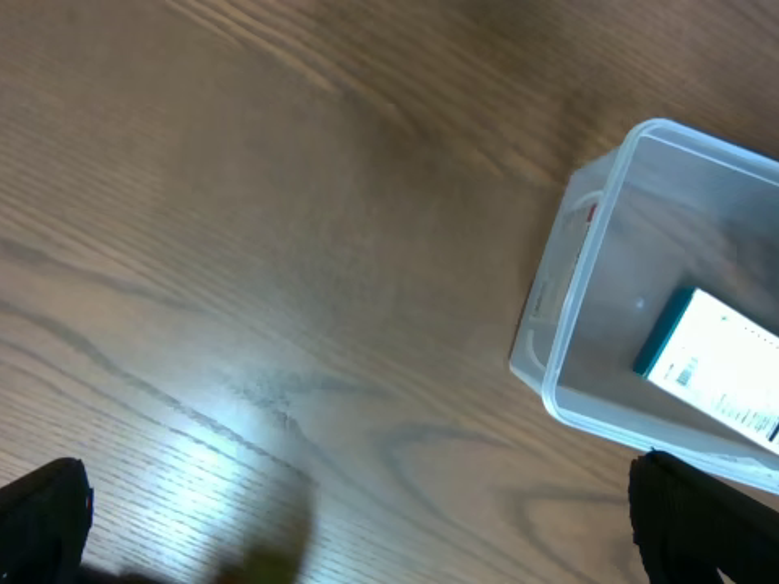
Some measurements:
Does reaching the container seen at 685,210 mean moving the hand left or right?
right

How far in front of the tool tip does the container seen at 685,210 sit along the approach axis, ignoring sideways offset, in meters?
0.323

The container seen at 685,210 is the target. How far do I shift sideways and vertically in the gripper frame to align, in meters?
0.239 right, 0.048 down

